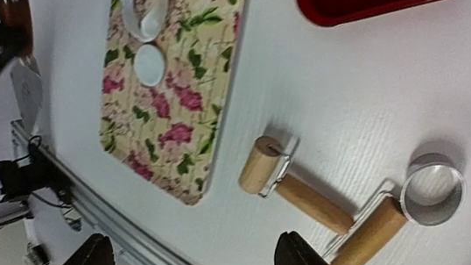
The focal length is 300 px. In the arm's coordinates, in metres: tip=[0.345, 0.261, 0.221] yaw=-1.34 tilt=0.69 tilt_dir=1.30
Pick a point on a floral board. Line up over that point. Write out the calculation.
Floral board: at (161, 129)
Spot straight below the gripper: (333, 119)
Error right in the picture ≈ -0.222 m
Error up in the picture ≈ -0.041 m
Picture right, in the arm's axes = (cos(yaw), sin(yaw)) = (cos(-1.34), sin(-1.34)) = (0.229, -0.973)
Picture up, in the arm's axes = (-sin(yaw), cos(yaw)) = (0.973, 0.229)
Move = error right · picture right + error up · picture up = -0.222 · (0.229, -0.973) + (-0.041) · (0.973, 0.229) = (-0.091, 0.207) m
New position = tip + move = (0.345, 0.261) + (-0.091, 0.207) = (0.254, 0.468) m
Length of the move = √((-0.091)² + 0.207²) = 0.226 m
Lined up before the move (within 0.02 m)? 0.226 ≥ 0.02, so no
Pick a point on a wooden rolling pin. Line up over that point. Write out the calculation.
Wooden rolling pin: at (387, 219)
Spot straight below the gripper: (333, 119)
Error right in the picture ≈ 0.071 m
Error up in the picture ≈ -0.082 m
Picture right, in the arm's axes = (cos(yaw), sin(yaw)) = (cos(-1.34), sin(-1.34)) = (0.229, -0.973)
Picture up, in the arm's axes = (-sin(yaw), cos(yaw)) = (0.973, 0.229)
Move = error right · picture right + error up · picture up = 0.071 · (0.229, -0.973) + (-0.082) · (0.973, 0.229) = (-0.064, -0.088) m
New position = tip + move = (0.345, 0.261) + (-0.064, -0.088) = (0.281, 0.173) m
Length of the move = √((-0.064)² + (-0.088)²) = 0.109 m
Lined up before the move (within 0.02 m)? 0.109 ≥ 0.02, so no
